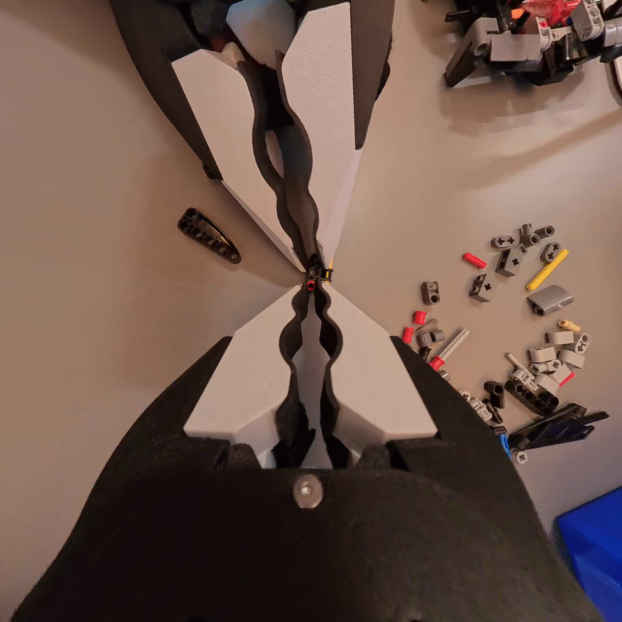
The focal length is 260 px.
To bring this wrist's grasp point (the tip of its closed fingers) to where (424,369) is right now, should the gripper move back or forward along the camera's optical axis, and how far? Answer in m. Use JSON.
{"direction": "back", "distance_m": 0.071}

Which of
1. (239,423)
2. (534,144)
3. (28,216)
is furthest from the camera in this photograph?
(534,144)

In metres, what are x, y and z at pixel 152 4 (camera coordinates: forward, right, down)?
(0.085, -0.052, -0.100)

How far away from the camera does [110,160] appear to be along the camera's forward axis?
15.4 centimetres

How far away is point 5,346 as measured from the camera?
0.14 metres

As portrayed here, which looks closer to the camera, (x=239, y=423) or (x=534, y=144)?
(x=239, y=423)

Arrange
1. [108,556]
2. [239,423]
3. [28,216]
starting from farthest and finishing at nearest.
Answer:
[28,216] > [239,423] > [108,556]

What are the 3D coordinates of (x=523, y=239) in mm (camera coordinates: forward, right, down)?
(178, 145, -49)

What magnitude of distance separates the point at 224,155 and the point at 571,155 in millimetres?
244

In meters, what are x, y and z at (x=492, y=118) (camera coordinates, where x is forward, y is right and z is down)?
(0.185, 0.128, -0.136)

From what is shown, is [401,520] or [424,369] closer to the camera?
[401,520]

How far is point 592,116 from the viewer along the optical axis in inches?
7.62

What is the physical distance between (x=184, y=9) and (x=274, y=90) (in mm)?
56

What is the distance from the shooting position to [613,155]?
0.636 feet

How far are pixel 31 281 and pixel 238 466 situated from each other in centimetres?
17.5

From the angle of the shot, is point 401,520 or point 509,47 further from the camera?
point 509,47

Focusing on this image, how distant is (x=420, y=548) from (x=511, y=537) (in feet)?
0.06

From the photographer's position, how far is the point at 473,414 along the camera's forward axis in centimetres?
6.8

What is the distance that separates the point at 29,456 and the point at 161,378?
7.7cm

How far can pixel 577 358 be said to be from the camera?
17.3cm

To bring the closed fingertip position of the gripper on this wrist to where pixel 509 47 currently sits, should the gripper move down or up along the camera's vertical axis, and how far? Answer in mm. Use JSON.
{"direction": "up", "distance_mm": 140}

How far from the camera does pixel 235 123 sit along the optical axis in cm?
10.5

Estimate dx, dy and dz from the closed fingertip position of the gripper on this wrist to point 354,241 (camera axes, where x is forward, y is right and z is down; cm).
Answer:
(1.7, 2.8, -3.0)

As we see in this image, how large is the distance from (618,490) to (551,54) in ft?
0.94

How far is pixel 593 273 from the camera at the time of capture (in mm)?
187

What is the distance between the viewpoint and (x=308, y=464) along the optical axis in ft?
0.52

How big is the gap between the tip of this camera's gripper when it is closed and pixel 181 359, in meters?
0.09
